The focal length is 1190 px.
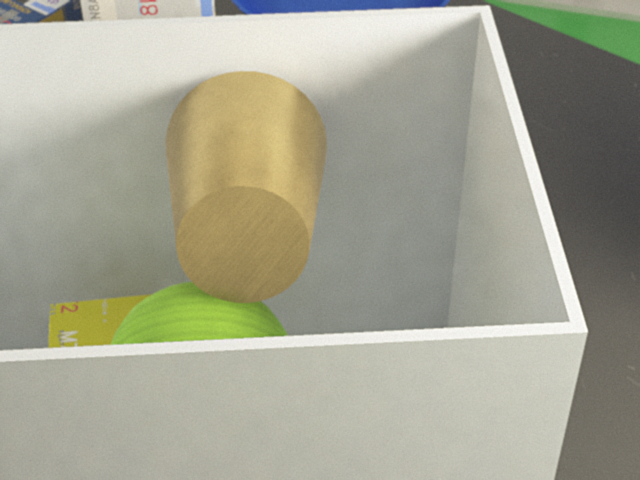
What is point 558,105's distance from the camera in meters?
0.851

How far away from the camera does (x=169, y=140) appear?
1.807 feet

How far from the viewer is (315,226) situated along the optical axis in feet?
2.059

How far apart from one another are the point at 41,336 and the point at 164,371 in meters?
0.291

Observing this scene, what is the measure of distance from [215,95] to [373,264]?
0.157 m

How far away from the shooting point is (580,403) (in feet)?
2.156

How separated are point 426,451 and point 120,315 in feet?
0.699

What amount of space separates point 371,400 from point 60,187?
0.247m

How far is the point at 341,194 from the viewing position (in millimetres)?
613

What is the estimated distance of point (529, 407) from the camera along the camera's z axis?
1.404 feet

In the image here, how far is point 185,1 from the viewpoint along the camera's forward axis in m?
0.622

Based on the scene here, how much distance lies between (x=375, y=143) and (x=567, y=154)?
262mm

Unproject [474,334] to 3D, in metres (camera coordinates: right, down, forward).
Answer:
(0.052, 0.032, 0.401)

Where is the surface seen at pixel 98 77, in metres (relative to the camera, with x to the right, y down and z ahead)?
(-0.103, -0.075, 0.553)

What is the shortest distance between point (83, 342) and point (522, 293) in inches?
8.90

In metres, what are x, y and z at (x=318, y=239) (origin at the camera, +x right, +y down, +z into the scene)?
(-0.001, 0.000, 0.634)

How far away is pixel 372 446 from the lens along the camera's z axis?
438mm

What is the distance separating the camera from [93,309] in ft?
1.972

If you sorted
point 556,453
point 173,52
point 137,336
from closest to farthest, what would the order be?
point 556,453
point 137,336
point 173,52

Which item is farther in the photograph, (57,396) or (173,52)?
(173,52)

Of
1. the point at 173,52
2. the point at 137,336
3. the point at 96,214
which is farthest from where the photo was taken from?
the point at 96,214

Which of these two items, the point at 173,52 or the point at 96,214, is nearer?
the point at 173,52

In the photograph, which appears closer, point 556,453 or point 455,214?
point 556,453
